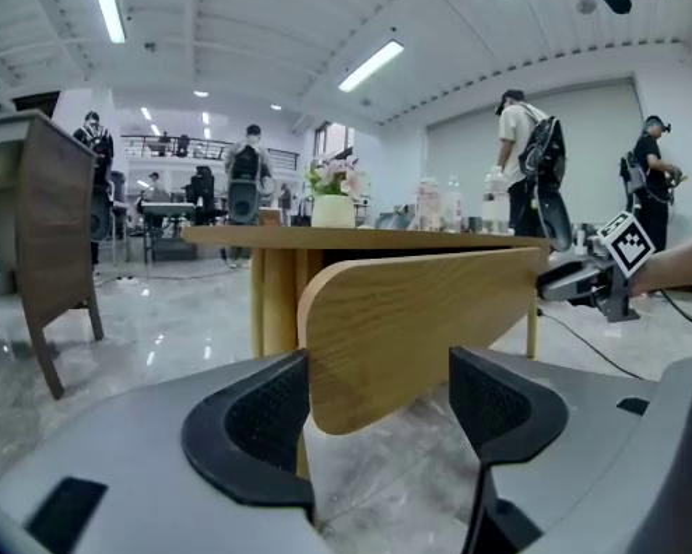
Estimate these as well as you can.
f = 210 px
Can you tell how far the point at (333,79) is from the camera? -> 2.46 m.
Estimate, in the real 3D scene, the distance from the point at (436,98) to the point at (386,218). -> 2.41 m.
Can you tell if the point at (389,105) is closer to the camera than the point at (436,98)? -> Nope.
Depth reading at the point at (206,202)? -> 3.15 m.
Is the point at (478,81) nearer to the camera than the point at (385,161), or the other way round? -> The point at (478,81).
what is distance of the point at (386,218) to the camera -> 3.57 m.
